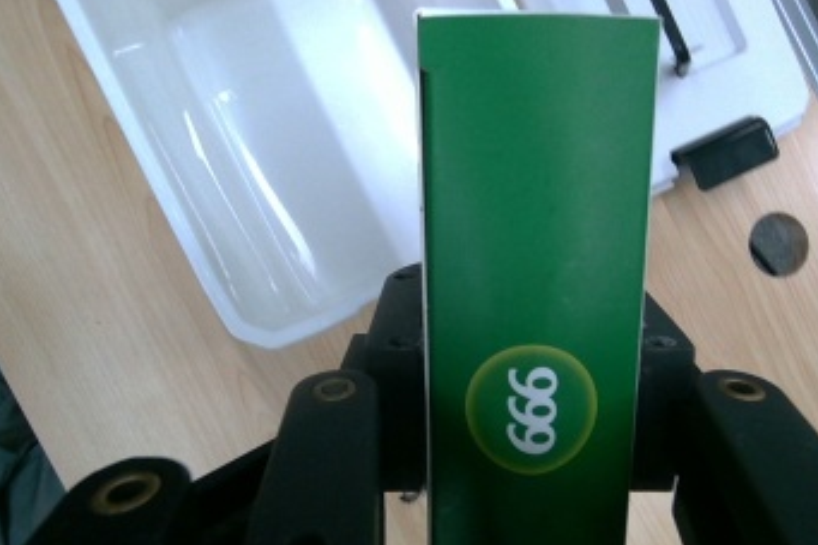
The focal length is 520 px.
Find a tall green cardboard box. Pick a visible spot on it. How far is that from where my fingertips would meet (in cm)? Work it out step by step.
Where the fingertips would meet: pixel (505, 308), depth: about 11.2 cm
Tall green cardboard box: pixel (538, 80), depth: about 6.3 cm
Ahead = object depth - fingertip depth = 6.3 - 11.2 = -4.9 cm
Right of the fingertips: about 0.0 cm
Down from the fingertips: about -3.0 cm
Straight-line distance = sqrt(ahead^2 + right^2 + down^2) = sqrt((-4.9)^2 + 0.0^2 + (-3.0)^2) = 5.7 cm
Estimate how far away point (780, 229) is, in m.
0.391
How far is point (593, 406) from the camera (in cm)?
7.3
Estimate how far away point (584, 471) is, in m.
0.075
